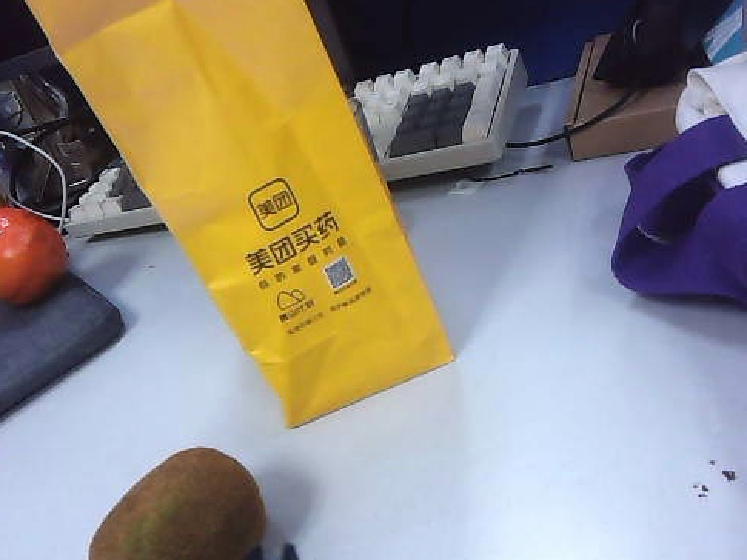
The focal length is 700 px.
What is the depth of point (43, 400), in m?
0.481
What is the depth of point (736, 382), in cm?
28.8
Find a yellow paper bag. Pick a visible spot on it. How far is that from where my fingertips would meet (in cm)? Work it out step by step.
Where the fingertips would meet: pixel (271, 557), depth ≈ 9.6 cm
Yellow paper bag: pixel (176, 19), depth ≈ 26.9 cm
Forward = object depth - fingertip depth = 26.9 - 9.6 = 17.3 cm
Right of the fingertips ≈ -5.2 cm
Down from the fingertips ≈ -13.9 cm
Straight-line distance = sqrt(forward^2 + right^2 + down^2) = sqrt(17.3^2 + (-5.2)^2 + (-13.9)^2) = 22.8 cm
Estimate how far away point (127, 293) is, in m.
0.584
